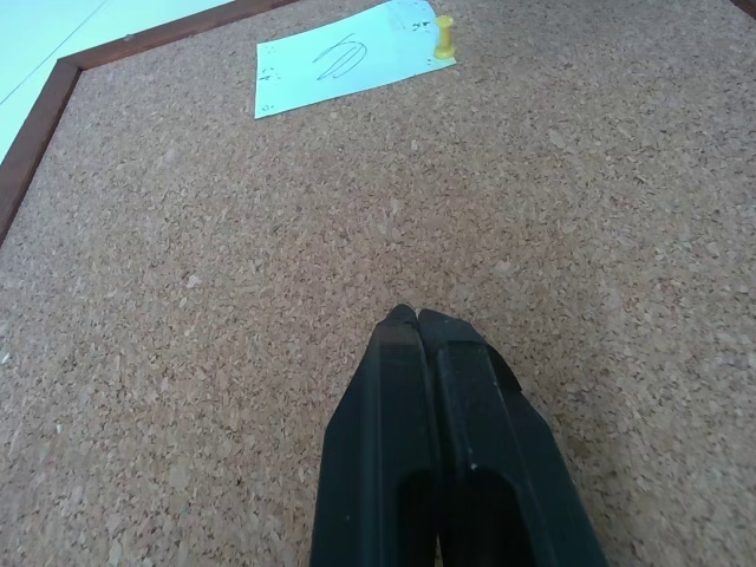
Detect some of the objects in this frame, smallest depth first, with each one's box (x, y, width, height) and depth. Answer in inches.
1. cork board: [0, 0, 756, 566], 5.1 in
2. yellow push pin: [434, 15, 21, 44], 6.6 in
3. white paper note: [255, 0, 201, 118], 7.0 in

